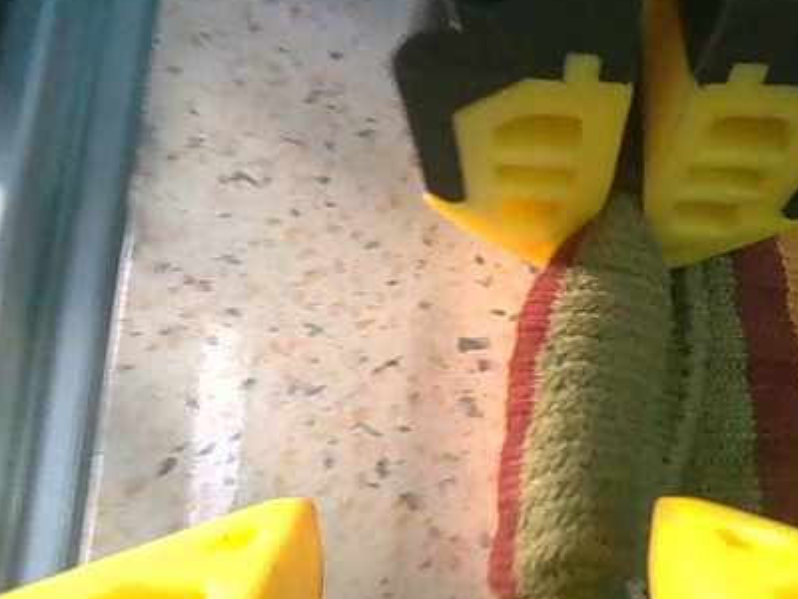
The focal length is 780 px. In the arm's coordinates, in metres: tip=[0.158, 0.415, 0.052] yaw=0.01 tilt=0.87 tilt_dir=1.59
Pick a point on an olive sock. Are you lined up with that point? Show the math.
Olive sock: at (601, 444)
Where the gripper would land if it went straight down: (488, 553)
Gap right in the image ≈ 0.016 m
Gap up in the image ≈ 0.013 m
Image right, in the arm's axes = (cos(yaw), sin(yaw)) = (cos(0.01), sin(0.01)) = (1.000, 0.010)
Image up, in the arm's axes = (-sin(yaw), cos(yaw)) = (-0.010, 1.000)
Move = gap right · image right + gap up · image up = 0.016 · (1.000, 0.010) + 0.013 · (-0.010, 1.000) = (0.016, 0.013) m
Goal = tip + move = (0.158, 0.415) + (0.016, 0.013) = (0.174, 0.428) m
Distance to move = √(0.016² + 0.013²) = 0.021 m
Lined up (within 0.02 m)? 0.021 ≥ 0.02, so no
